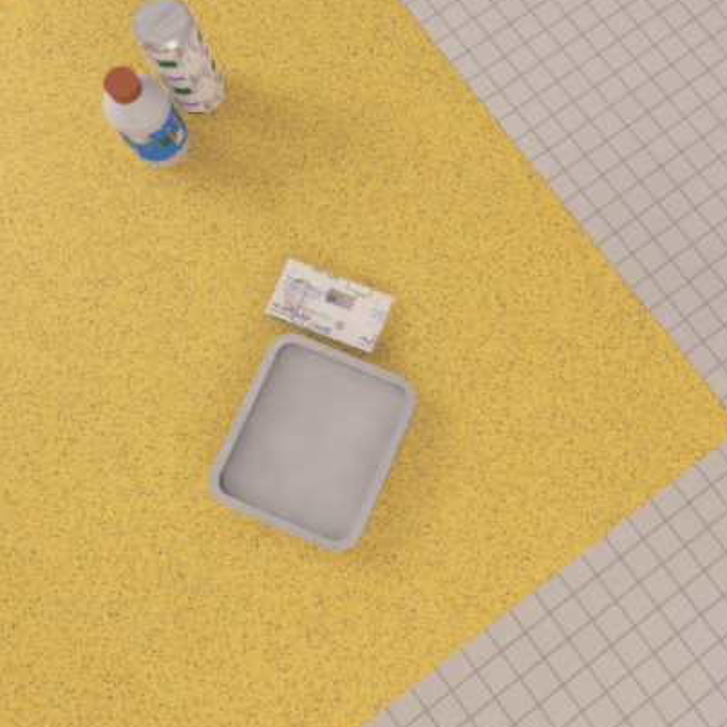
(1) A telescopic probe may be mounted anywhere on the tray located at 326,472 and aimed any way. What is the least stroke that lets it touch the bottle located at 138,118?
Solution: About 22 cm
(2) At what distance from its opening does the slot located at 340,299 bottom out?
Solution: About 1 cm
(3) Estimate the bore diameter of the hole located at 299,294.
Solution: About 3 cm
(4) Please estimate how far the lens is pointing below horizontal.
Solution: About 79°
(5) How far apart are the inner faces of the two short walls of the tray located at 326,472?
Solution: About 15 cm
